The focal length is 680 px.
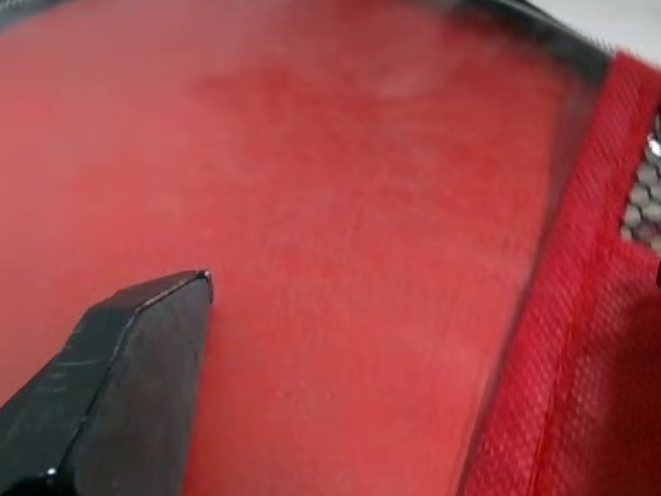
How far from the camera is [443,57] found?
0.145 metres

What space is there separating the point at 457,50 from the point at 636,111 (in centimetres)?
4.0

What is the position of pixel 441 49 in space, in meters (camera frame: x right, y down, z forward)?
(0.024, -0.044, 0.147)

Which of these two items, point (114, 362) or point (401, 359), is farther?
point (401, 359)

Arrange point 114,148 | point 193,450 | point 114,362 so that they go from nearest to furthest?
point 114,362 → point 193,450 → point 114,148

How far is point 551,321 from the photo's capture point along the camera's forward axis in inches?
4.14

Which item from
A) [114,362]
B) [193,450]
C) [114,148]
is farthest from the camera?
[114,148]

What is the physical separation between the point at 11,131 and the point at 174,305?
70 mm

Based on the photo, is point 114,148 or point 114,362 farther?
point 114,148

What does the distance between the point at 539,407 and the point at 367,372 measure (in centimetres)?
2.6

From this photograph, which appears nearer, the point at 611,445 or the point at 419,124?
the point at 611,445

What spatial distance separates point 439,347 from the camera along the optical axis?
4.25 inches

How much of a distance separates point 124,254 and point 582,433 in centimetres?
7.8

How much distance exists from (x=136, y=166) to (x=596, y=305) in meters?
0.085

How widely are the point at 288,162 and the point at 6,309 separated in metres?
0.054

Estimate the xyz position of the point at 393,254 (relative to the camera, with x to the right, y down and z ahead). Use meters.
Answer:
(0.011, 0.001, 0.120)

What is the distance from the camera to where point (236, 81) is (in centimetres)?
14.3

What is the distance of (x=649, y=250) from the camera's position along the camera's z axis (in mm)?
109

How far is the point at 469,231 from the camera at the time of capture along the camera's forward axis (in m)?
0.122

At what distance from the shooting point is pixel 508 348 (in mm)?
106

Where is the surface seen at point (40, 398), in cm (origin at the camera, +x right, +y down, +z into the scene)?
(-2.8, 1.5, 6.8)

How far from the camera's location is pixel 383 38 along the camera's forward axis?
15.1 centimetres

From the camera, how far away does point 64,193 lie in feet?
0.412
